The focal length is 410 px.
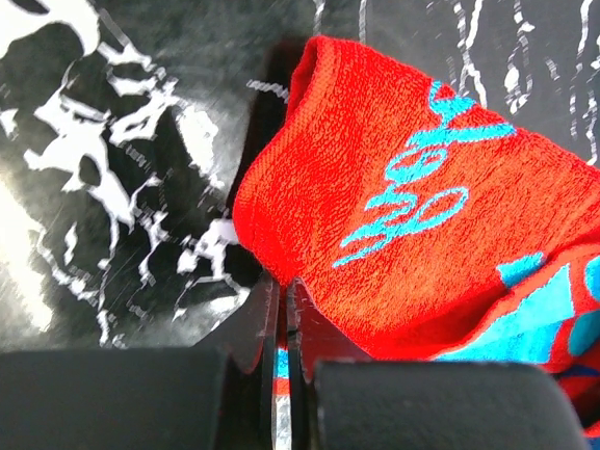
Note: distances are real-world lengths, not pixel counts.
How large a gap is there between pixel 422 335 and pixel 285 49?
0.418ft

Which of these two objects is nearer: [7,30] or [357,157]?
[7,30]

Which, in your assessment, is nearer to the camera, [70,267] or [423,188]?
[70,267]

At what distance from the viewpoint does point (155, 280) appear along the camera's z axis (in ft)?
0.432

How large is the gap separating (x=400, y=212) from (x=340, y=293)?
3.8cm

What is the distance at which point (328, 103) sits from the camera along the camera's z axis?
0.120 meters

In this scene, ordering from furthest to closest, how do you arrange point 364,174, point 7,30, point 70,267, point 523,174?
point 523,174 → point 364,174 → point 70,267 → point 7,30

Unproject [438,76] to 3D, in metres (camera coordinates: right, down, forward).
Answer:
(0.051, -0.055, 0.151)

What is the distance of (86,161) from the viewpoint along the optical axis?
0.364ft

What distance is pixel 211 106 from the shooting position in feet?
0.395

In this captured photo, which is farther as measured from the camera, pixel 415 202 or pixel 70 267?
pixel 415 202

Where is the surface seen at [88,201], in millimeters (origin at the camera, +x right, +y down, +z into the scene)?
(-61, -7, 115)

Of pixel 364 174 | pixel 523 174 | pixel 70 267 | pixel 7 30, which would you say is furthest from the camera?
pixel 523 174

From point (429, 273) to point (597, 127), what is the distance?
0.394ft

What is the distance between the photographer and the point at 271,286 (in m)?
0.121

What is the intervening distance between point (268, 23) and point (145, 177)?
0.191 feet

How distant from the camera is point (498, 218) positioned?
0.565 feet

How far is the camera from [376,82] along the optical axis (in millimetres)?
127

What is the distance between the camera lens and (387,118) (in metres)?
0.134

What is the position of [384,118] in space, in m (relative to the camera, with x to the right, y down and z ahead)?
(0.027, -0.035, 0.134)

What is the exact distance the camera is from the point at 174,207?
12.6 centimetres

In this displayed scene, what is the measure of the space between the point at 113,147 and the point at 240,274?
0.060 m

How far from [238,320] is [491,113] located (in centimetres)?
12.0
